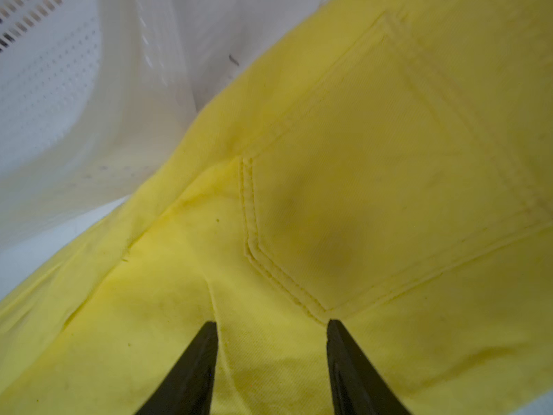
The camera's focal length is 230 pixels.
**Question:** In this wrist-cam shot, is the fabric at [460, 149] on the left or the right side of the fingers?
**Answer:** Right, as far as I can tell.

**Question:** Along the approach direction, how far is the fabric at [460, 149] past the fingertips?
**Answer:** Close to 5.5 cm.

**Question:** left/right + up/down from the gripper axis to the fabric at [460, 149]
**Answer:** It's 9.7 cm to the right and 5.9 cm up.

